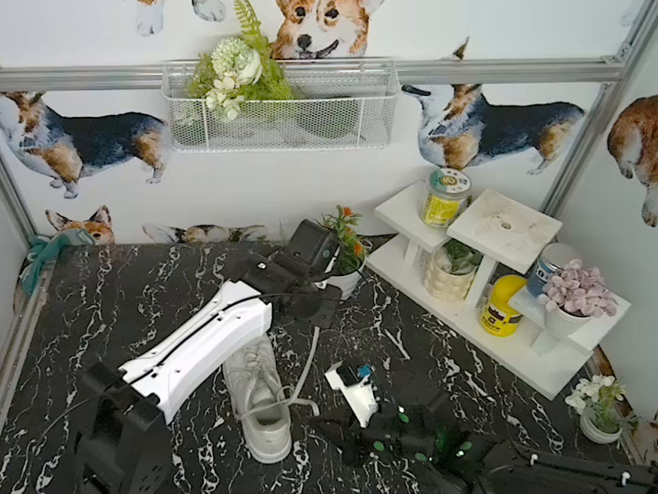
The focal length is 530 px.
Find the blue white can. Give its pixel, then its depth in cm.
(551, 260), 87.0 cm
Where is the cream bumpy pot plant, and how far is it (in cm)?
(448, 275), 105.5 cm
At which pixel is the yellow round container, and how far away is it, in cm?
(497, 318), 100.9 cm
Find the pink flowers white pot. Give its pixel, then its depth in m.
(578, 293), 0.804 m
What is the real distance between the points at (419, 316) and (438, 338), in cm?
6.2
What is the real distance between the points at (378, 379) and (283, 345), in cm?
19.7
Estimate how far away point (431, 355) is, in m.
1.04
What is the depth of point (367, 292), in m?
1.15
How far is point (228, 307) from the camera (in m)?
0.58
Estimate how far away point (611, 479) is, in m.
0.50
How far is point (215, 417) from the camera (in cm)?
96.2
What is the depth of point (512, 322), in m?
1.01
